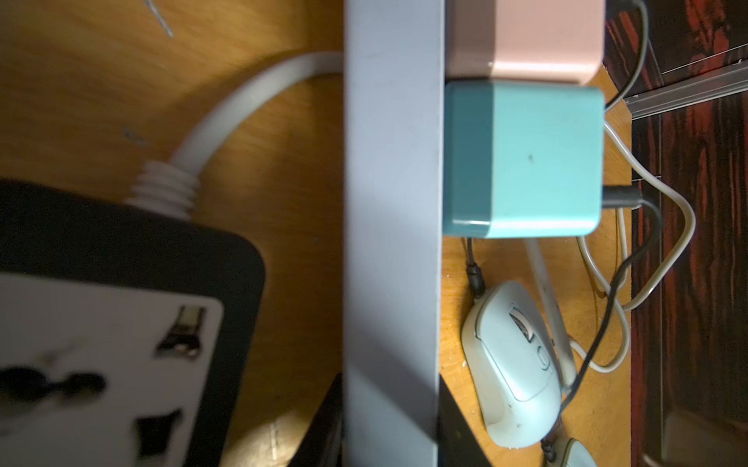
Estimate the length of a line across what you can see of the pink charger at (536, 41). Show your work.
True size ≈ 4.1 cm
Edges: (447, 40), (603, 42)
Apparent size = √((603 − 447)² + (42 − 40)²) = 156 px
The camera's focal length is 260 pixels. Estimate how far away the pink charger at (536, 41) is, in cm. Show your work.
Depth = focal length × true size / apparent size = 260 × 4.1 / 156 = 6.8 cm
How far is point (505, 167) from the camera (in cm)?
7.0
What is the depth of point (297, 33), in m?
0.098
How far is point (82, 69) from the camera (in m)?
0.065
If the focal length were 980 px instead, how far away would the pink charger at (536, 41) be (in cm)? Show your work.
Depth = focal length × true size / apparent size = 980 × 4.1 / 156 = 25.8 cm
